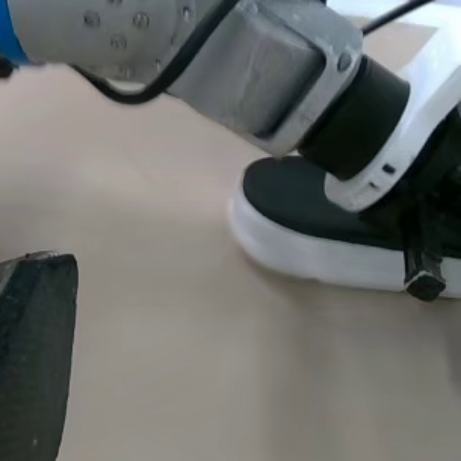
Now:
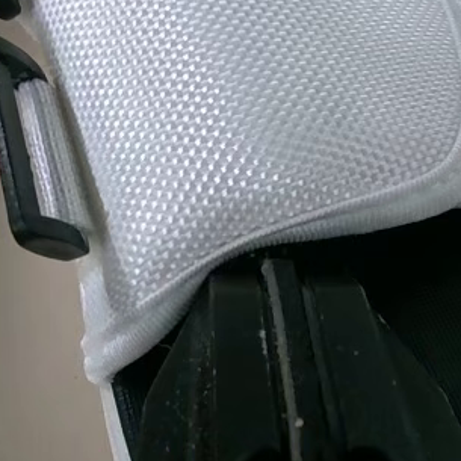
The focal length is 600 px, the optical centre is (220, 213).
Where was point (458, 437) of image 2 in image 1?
on the gripper
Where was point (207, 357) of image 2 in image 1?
on the gripper
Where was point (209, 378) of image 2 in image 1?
on the gripper
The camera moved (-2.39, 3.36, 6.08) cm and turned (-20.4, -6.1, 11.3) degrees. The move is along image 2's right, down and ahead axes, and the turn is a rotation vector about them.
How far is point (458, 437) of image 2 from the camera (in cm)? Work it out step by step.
Match in image 1: it moves with the camera, so can't triangulate
Estimated depth ≈ 6.1 cm
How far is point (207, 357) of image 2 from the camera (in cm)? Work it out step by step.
Match in image 1: it moves with the camera, so can't triangulate
Estimated depth ≈ 6.7 cm
